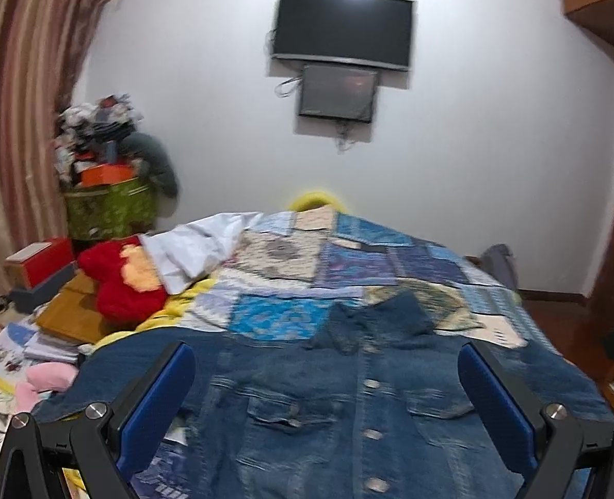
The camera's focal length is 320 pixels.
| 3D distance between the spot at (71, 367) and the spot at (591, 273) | 301.1cm |
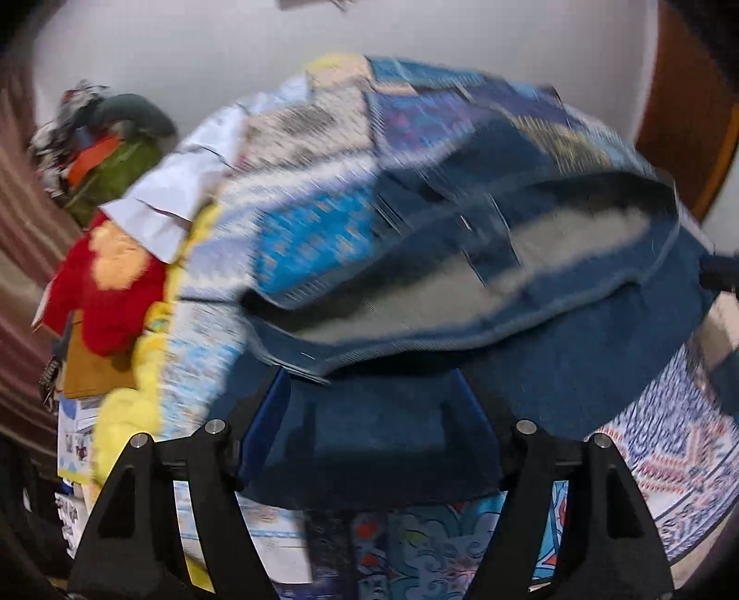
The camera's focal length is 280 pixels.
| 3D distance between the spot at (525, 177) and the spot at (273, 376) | 26.4cm |
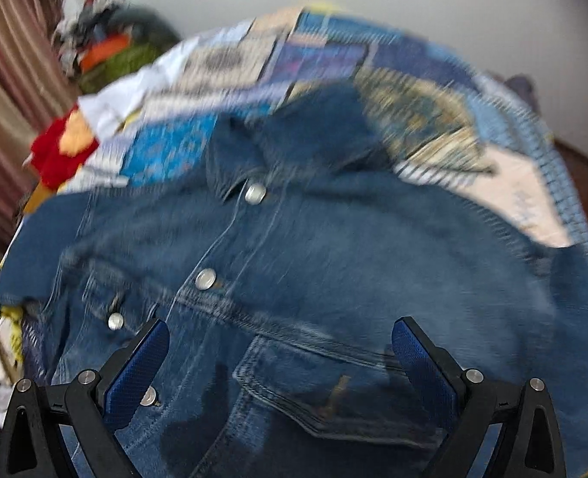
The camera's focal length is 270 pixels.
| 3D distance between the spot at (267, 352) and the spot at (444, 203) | 17.8cm |
